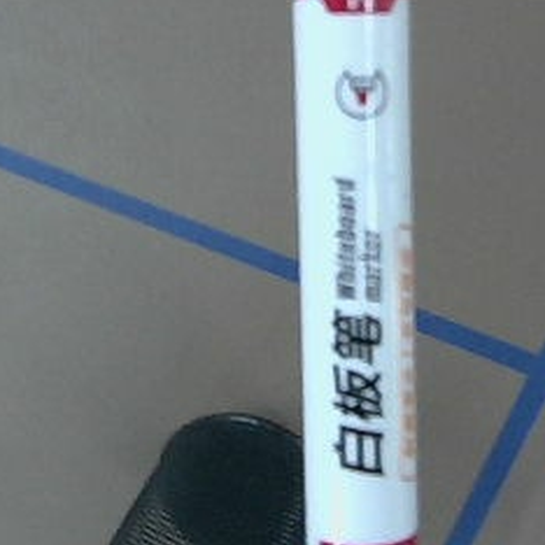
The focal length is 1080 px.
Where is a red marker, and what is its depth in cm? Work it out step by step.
Position in the image: (350, 10)
Endpoints: (301, 314), (413, 312)
Size in pixels = √((413 − 301)² + (314 − 312)²) = 112 px
Real size ≈ 1.4 cm
Distance from the camera = focal length × real size / size in pixels = 1080 × 1.4 / 112 = 13.5 cm
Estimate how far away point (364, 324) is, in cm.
13.1
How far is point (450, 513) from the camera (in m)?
0.448
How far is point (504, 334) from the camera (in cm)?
41.0
